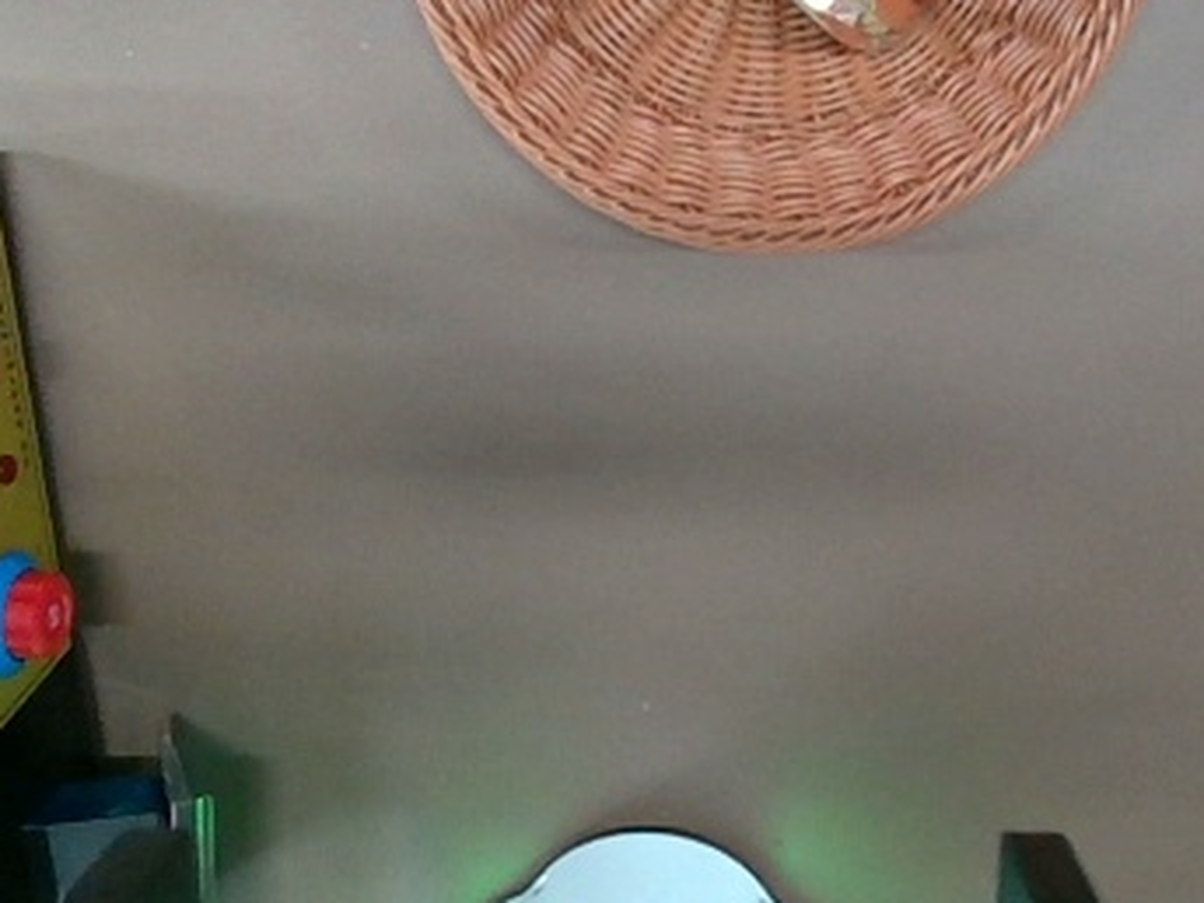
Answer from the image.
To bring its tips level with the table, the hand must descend 0.47 m.
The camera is 0.60 m above the table.
